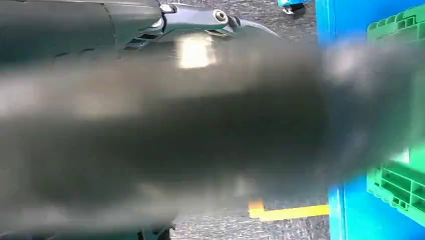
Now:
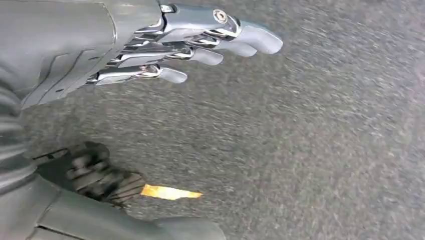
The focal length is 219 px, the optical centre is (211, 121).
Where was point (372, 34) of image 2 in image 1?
out of view
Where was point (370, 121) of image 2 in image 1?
out of view
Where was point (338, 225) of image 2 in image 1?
out of view
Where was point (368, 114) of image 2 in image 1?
out of view
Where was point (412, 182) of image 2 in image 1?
out of view
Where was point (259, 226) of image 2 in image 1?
out of view
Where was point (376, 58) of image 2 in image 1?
out of view
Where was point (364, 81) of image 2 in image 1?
out of view
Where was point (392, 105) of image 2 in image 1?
out of view
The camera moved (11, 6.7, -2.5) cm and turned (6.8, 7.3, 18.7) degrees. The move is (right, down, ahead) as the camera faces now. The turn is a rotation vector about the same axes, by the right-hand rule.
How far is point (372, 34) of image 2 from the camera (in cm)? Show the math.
Same point in image 1: out of view, so can't triangulate
Estimated depth ≈ 66.7 cm
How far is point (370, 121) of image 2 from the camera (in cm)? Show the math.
Same point in image 1: out of view, so can't triangulate
Estimated depth ≈ 66.1 cm
